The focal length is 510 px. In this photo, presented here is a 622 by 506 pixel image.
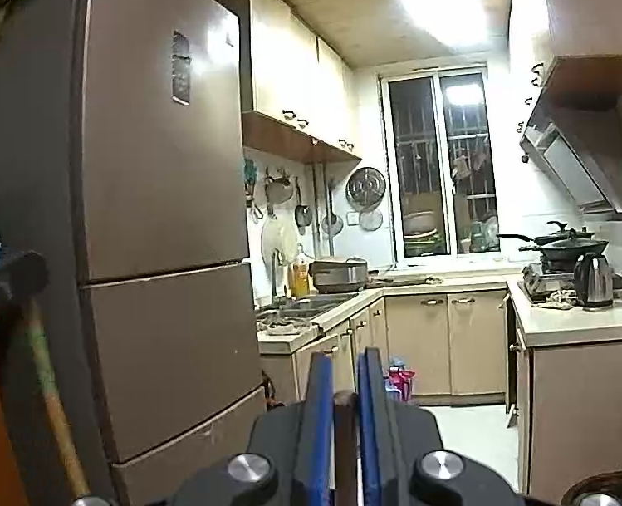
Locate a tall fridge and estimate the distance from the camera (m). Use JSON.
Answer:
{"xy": [144, 211], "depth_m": 0.993}

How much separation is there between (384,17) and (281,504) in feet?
9.622

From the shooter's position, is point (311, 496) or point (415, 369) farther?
point (415, 369)

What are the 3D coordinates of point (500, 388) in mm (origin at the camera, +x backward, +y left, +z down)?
(-2887, -1146, 834)

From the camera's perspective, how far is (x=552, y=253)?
200.5cm

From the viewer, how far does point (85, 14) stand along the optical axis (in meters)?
0.844

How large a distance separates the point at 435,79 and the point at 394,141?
54.7 centimetres

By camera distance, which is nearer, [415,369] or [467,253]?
[415,369]

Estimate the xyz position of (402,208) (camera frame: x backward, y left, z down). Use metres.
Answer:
(-3.600, -0.652, -0.315)

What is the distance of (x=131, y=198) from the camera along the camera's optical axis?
0.962 metres

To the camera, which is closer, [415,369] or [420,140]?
[415,369]

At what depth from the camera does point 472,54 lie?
3252 mm

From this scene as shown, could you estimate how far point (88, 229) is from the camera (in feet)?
2.817

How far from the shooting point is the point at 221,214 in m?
1.249

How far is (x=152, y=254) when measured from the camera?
1.012m

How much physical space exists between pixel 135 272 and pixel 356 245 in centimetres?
269.1

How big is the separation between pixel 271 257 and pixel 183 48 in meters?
1.846

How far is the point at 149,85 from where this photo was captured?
39.51 inches
